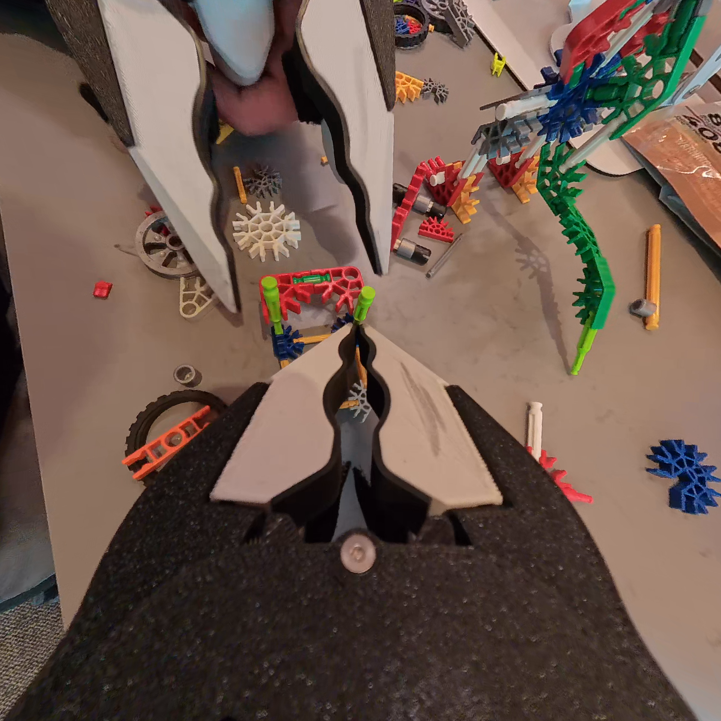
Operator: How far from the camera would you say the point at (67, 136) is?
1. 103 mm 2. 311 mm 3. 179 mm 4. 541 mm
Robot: 3
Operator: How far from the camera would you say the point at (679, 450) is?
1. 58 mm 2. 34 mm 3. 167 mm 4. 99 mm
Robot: 3
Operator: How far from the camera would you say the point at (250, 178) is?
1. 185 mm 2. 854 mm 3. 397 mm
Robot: 1
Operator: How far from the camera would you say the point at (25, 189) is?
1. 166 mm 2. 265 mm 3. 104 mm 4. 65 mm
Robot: 1
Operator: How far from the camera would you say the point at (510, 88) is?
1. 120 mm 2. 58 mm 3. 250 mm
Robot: 3
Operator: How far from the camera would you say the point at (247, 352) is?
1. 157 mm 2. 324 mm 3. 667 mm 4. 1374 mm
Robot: 1
